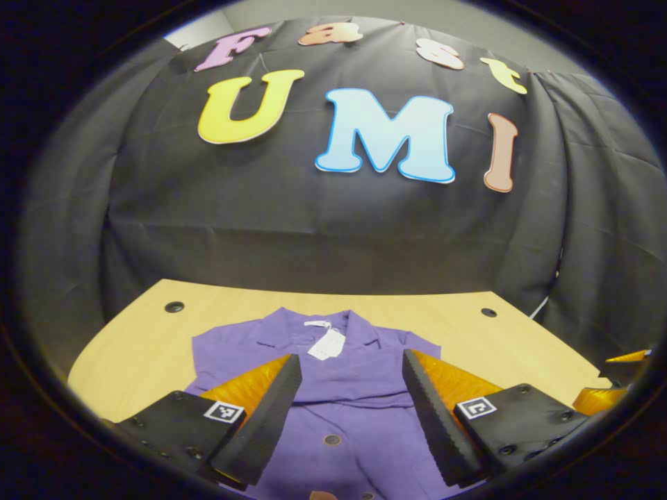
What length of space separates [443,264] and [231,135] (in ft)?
2.470

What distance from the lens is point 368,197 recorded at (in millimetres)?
542

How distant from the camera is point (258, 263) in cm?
61.9

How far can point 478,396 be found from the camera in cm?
6.1

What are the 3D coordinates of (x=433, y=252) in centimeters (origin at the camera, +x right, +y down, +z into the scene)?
(29.1, 0.7, 59.9)

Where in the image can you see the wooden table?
[141, 347]

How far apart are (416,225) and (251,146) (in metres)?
0.503

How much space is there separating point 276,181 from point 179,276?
0.507 m

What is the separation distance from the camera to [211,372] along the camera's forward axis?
249 millimetres

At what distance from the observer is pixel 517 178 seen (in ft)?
1.624

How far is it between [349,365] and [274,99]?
0.708 m

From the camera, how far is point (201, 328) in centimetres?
39.4

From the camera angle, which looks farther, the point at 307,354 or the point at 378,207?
the point at 378,207

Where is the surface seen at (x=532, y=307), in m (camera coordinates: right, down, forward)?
(0.929, 0.300, 0.694)

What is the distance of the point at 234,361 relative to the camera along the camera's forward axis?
289 millimetres

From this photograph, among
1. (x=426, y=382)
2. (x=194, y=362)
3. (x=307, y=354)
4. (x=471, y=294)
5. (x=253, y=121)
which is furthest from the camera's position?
(x=471, y=294)

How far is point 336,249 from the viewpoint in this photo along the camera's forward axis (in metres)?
0.599

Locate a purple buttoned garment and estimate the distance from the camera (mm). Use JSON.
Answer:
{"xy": [349, 389], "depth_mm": 256}

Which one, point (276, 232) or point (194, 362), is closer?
point (194, 362)
